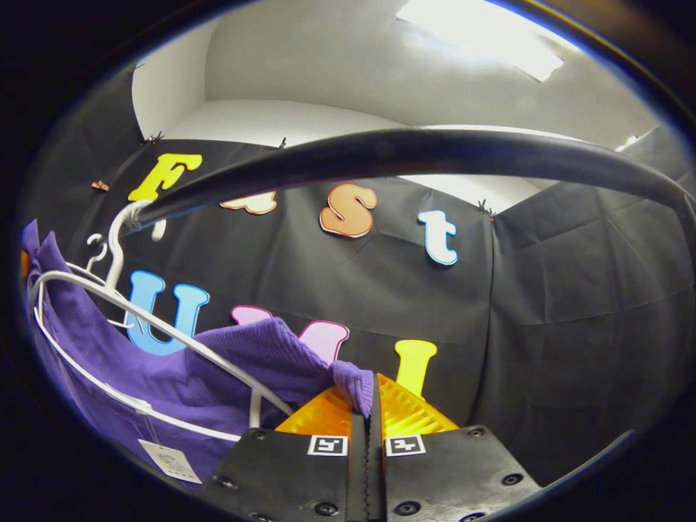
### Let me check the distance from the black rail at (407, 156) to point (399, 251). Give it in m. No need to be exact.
0.78

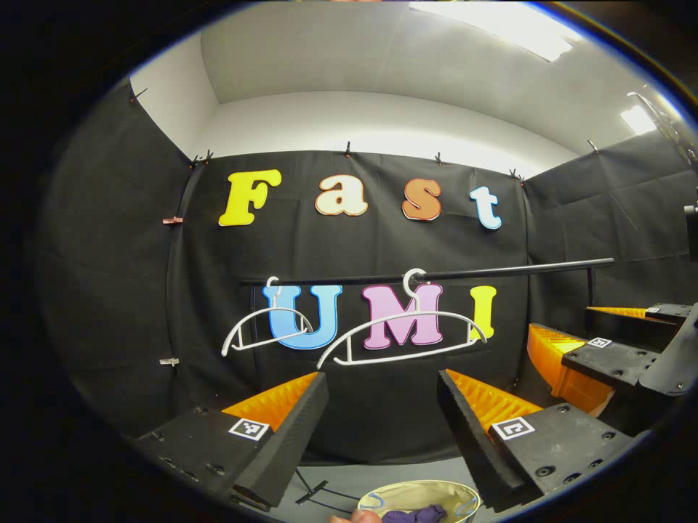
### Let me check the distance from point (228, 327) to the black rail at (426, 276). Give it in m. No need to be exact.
0.89

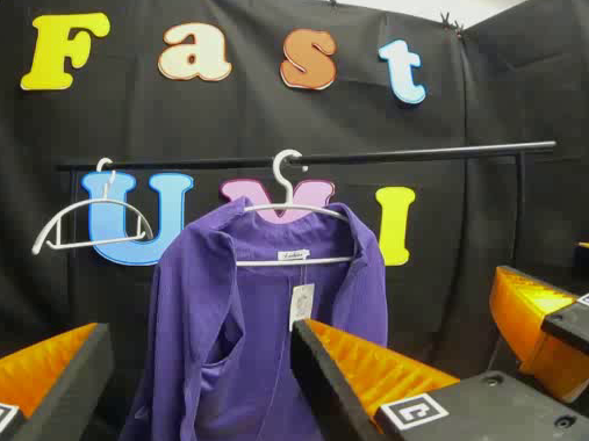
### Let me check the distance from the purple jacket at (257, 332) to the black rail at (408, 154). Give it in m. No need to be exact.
0.40

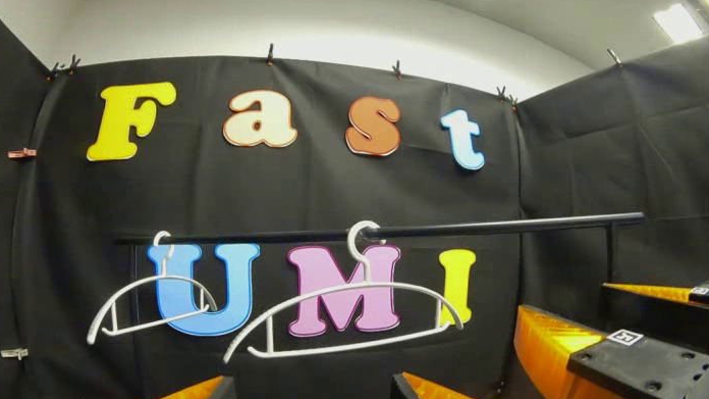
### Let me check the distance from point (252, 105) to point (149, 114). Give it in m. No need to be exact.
0.35

